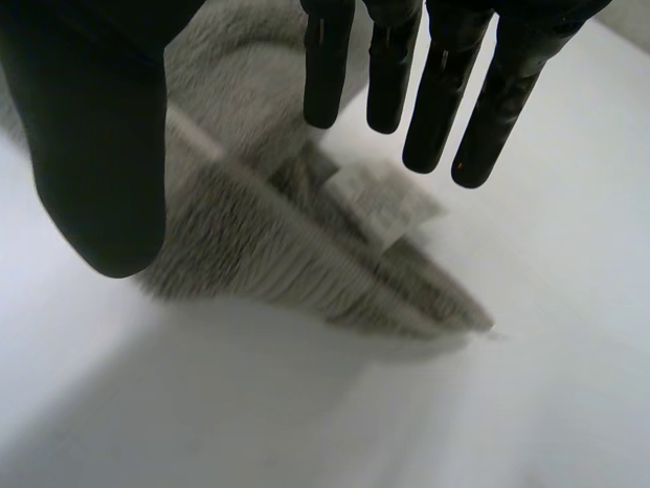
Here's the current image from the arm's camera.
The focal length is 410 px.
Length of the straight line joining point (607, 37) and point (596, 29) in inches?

0.7 inches

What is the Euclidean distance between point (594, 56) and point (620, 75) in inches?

1.5 inches

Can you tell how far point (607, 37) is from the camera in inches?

21.4 inches

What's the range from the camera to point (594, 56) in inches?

19.1 inches

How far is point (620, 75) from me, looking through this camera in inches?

18.7 inches

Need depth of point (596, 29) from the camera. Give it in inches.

21.5 inches

